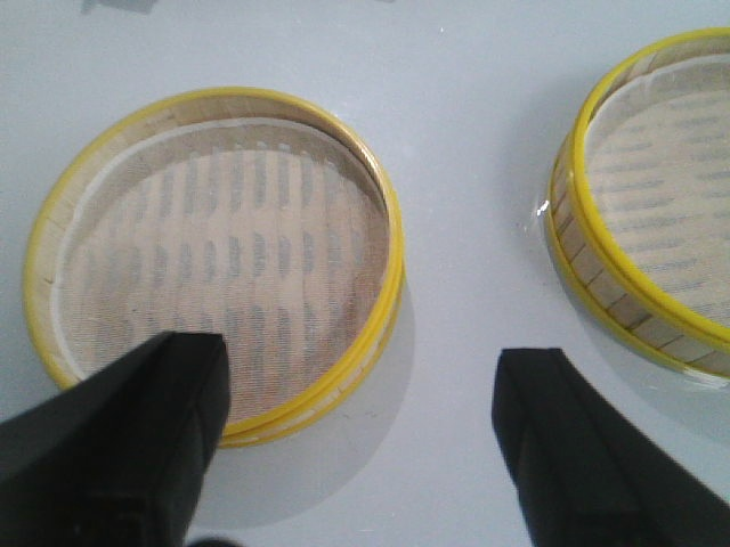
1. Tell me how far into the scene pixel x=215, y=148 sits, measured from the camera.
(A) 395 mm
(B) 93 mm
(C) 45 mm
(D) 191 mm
(A) 395 mm
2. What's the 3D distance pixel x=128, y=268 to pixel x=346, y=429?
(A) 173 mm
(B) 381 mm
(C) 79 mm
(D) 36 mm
(A) 173 mm
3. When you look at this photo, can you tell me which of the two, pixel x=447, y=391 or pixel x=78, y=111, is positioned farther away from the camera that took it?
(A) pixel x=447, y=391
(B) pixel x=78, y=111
(B) pixel x=78, y=111
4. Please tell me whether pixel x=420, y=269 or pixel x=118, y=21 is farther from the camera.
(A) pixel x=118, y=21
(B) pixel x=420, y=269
(A) pixel x=118, y=21
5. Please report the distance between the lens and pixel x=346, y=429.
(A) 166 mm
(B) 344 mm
(B) 344 mm
